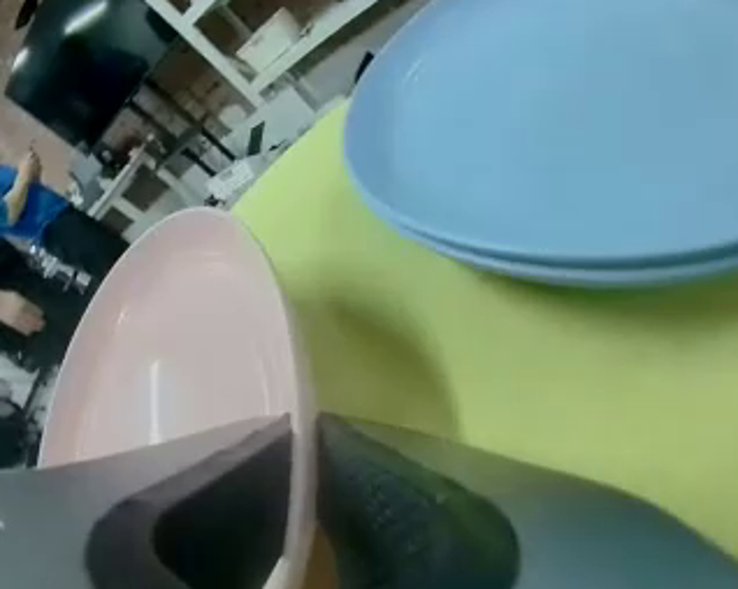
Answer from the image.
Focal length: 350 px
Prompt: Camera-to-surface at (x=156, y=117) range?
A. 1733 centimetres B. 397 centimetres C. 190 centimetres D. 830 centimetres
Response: C

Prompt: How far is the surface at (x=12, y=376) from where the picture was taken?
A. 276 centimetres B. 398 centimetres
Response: A

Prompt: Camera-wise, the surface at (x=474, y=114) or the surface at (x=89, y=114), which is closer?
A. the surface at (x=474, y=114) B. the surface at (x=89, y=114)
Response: A

